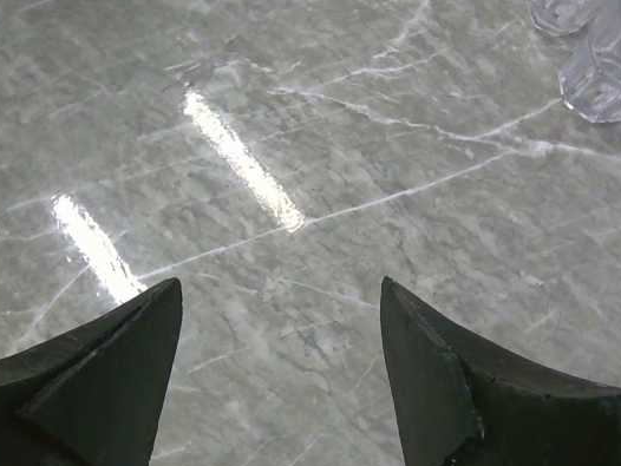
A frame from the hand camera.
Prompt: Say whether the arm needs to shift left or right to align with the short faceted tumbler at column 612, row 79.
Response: Right.

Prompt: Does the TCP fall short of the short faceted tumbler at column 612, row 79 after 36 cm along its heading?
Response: No.

